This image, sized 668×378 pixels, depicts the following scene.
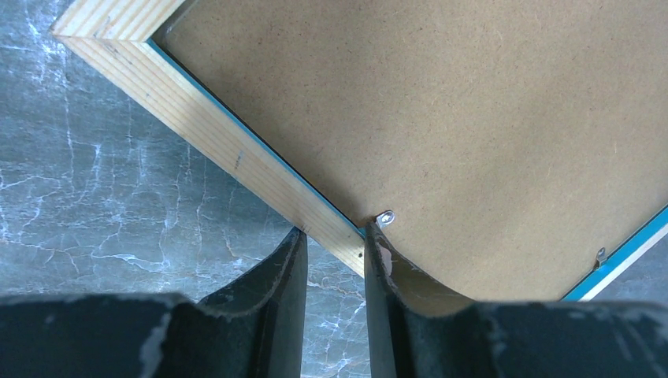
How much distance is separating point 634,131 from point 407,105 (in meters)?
0.159

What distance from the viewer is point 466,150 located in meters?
0.164

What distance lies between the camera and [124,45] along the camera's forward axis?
0.098 m

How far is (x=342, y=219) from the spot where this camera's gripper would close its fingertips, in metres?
0.007

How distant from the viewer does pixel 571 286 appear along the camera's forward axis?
264 mm

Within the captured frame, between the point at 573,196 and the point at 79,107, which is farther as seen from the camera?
the point at 573,196

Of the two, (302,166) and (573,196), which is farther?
(573,196)

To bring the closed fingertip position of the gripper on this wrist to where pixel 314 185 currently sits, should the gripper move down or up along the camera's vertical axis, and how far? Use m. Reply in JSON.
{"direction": "up", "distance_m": 0.021}

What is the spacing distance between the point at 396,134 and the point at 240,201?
2.83 inches

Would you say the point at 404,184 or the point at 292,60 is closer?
the point at 292,60

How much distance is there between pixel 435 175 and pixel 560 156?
8.2 centimetres

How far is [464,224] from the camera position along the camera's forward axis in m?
0.189

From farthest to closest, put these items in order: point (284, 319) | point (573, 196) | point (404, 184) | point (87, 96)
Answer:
point (573, 196) → point (404, 184) → point (87, 96) → point (284, 319)

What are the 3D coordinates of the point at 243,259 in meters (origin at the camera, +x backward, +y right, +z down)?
(-0.153, -0.043, 0.031)

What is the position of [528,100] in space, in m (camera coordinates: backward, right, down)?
(-0.162, 0.091, -0.043)

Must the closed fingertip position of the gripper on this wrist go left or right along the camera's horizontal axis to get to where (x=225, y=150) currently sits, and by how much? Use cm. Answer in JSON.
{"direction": "left", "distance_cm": 3.9}

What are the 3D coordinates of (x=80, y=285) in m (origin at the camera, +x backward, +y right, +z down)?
(-0.131, -0.101, 0.037)

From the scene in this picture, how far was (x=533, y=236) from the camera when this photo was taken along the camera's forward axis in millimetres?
216

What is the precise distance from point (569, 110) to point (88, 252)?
0.750ft

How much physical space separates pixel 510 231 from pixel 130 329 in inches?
8.43

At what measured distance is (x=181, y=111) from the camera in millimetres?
111

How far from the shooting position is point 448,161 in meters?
0.164

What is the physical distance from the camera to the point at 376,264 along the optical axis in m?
0.097

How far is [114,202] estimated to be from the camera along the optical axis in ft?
0.401

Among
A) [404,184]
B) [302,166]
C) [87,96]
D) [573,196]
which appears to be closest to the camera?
[87,96]

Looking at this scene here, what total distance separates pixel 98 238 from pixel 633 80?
10.41 inches

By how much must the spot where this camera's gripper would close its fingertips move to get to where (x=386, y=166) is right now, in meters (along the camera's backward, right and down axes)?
(-0.004, 0.023, -0.029)
